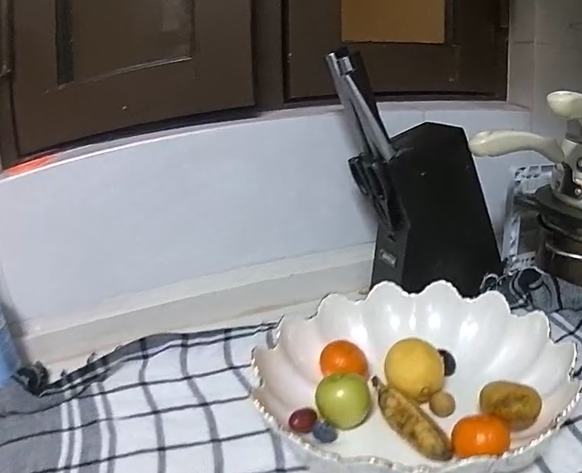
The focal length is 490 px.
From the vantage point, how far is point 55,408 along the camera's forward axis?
0.512 m

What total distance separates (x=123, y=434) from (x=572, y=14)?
0.832 metres

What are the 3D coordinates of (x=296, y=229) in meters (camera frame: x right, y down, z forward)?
(0.007, -0.009, 0.673)

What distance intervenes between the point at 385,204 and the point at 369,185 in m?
0.034

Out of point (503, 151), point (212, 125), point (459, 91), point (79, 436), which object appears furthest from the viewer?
point (459, 91)

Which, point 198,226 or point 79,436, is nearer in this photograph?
point 79,436

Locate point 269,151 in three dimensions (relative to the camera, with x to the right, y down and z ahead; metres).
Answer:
(-0.030, -0.108, 0.633)

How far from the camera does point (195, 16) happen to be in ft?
1.919

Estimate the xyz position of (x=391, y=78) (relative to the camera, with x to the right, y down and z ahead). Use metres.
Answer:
(0.137, -0.240, 0.709)

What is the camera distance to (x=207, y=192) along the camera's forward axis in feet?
2.071

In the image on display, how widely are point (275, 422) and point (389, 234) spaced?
33.2cm

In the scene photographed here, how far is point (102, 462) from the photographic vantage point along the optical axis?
0.419m

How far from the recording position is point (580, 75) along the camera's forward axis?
667mm

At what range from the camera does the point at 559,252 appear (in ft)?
1.711

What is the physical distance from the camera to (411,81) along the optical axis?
2.353ft

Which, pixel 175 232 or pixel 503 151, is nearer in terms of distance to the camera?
pixel 503 151

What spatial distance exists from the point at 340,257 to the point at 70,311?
0.383 m

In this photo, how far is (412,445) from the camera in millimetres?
364

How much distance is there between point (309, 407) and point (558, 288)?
0.363 meters

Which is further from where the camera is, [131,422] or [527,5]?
[527,5]

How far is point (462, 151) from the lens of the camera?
0.557 meters

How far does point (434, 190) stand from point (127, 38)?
17.47 inches

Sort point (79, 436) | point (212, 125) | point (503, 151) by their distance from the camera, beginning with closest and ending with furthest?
1. point (79, 436)
2. point (503, 151)
3. point (212, 125)
